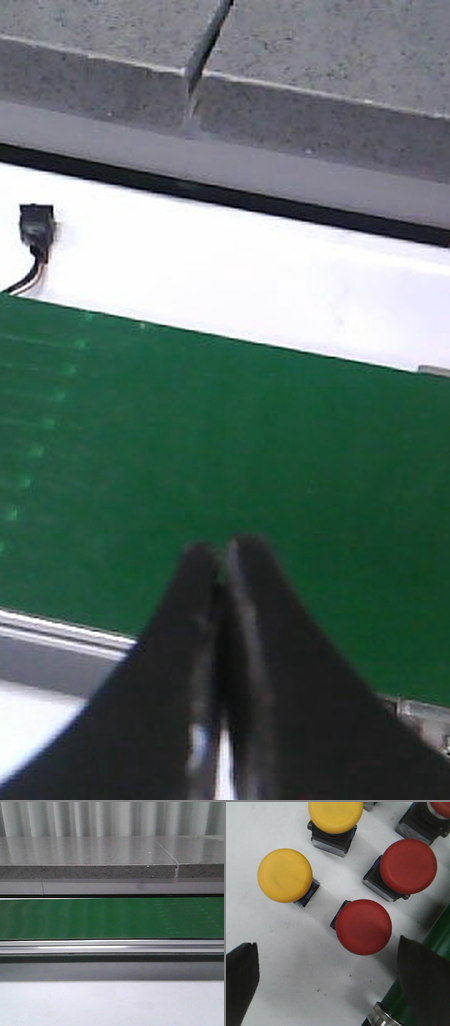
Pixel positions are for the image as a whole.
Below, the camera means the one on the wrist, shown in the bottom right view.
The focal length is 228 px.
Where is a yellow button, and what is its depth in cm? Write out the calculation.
Location: (285, 875)
Edge pixels: (257, 875), (312, 875)
Size in the image = 312 − 257 = 55 px
True size ≈ 3.8 cm
Depth = focal length × true size ÷ size in the image = 228 × 3.8 ÷ 55 = 15.8 cm
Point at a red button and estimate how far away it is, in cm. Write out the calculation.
Location: (363, 926)
Edge pixels: (339, 911), (387, 942)
Size in the image = √((387 − 339)² + (942 − 911)²) = 57 px
True size ≈ 3.9 cm
Depth = focal length × true size ÷ size in the image = 228 × 3.9 ÷ 57 = 15.6 cm
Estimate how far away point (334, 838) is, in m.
0.193
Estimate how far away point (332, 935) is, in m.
0.229
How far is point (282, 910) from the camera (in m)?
0.230
